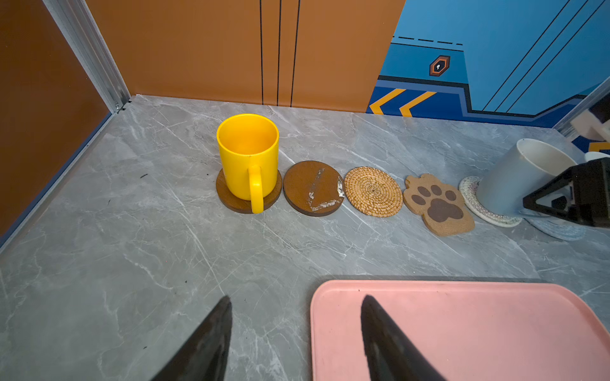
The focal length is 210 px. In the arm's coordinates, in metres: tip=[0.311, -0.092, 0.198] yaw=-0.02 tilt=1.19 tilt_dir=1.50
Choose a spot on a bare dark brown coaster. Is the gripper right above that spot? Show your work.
Bare dark brown coaster: pixel (314, 195)
Spot straight below the gripper: (274, 356)
Offset right in the picture: about 0.055 m
Offset up in the picture: about 0.202 m
Picture right, in the arm's axes = (cos(yaw), sin(yaw)) = (cos(-0.02), sin(-0.02)) = (1.000, -0.020)
Picture up, in the arm's axes = (-sin(yaw), cos(yaw)) = (0.020, 1.000)
Move = offset right * picture right + offset up * picture up = 0.055 * (1.000, -0.020) + 0.202 * (0.020, 1.000) = (0.059, 0.201) m
Goal = tip + move = (0.311, -0.092) + (0.059, 0.201) = (0.370, 0.109) m
Length of the move = sqrt(0.059^2 + 0.201^2) = 0.209 m
Lined up (within 0.02 m)? 0.209 >= 0.02, so no
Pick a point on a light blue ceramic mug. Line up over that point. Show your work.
Light blue ceramic mug: pixel (526, 163)
Spot straight below the gripper: (274, 356)
Offset right in the picture: about 0.344 m
Offset up in the picture: about 0.198 m
Picture right, in the arm's axes = (cos(yaw), sin(yaw)) = (cos(-0.02), sin(-0.02)) = (1.000, -0.020)
Picture up, in the arm's axes = (-sin(yaw), cos(yaw)) = (0.020, 1.000)
Move = offset right * picture right + offset up * picture up = 0.344 * (1.000, -0.020) + 0.198 * (0.020, 1.000) = (0.348, 0.191) m
Goal = tip + move = (0.311, -0.092) + (0.348, 0.191) = (0.659, 0.099) m
Length of the move = sqrt(0.348^2 + 0.191^2) = 0.397 m
Already lined up (within 0.02 m)? 0.397 >= 0.02, so no
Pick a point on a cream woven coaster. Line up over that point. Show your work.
Cream woven coaster: pixel (373, 193)
Spot straight below the gripper: (274, 356)
Offset right in the picture: about 0.163 m
Offset up in the picture: about 0.215 m
Picture right, in the arm's axes = (cos(yaw), sin(yaw)) = (cos(-0.02), sin(-0.02)) = (1.000, -0.020)
Picture up, in the arm's axes = (-sin(yaw), cos(yaw)) = (0.020, 1.000)
Move = offset right * picture right + offset up * picture up = 0.163 * (1.000, -0.020) + 0.215 * (0.020, 1.000) = (0.167, 0.212) m
Goal = tip + move = (0.311, -0.092) + (0.167, 0.212) = (0.478, 0.120) m
Length of the move = sqrt(0.167^2 + 0.212^2) = 0.270 m
Already lined up (within 0.02 m)? 0.270 >= 0.02, so no
